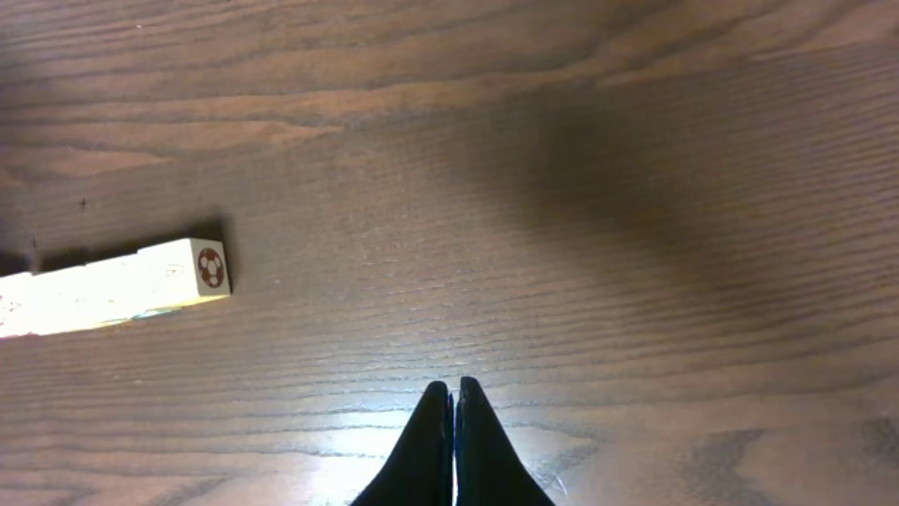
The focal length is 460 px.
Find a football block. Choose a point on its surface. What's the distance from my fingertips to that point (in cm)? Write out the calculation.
Where the fingertips would meet: pixel (444, 418), depth ~ 9.5 cm
Football block: pixel (117, 290), depth ~ 22.6 cm
Ahead = object depth - fingertip depth = 22.6 - 9.5 = 13.1 cm
Right of the fingertips ~ -16.4 cm
Down from the fingertips ~ -1.5 cm
Straight-line distance = sqrt(ahead**2 + right**2 + down**2) = sqrt(13.1**2 + (-16.4)**2 + (-1.5)**2) = 21.0 cm
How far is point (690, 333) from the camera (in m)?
0.222
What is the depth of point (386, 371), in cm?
23.8
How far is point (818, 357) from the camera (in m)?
0.214
